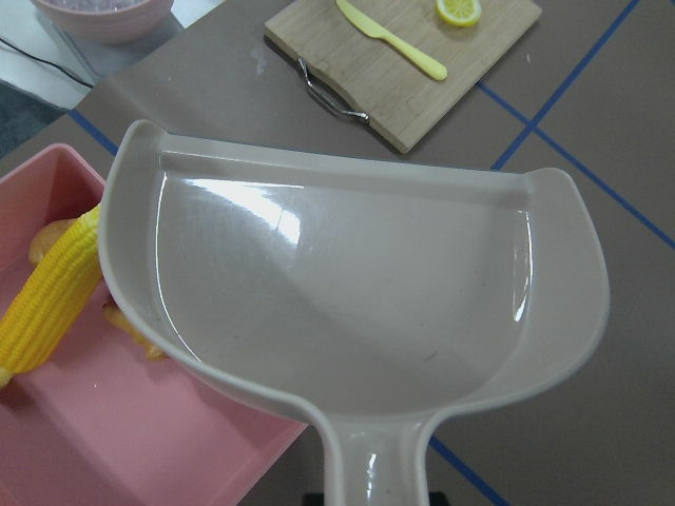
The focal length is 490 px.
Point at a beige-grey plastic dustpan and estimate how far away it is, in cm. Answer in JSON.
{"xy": [369, 300], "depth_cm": 23.4}
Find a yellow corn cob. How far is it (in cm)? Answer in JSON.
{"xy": [53, 297], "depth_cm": 40.3}
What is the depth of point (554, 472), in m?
0.51
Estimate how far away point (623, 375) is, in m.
0.56
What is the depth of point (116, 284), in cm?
17.3
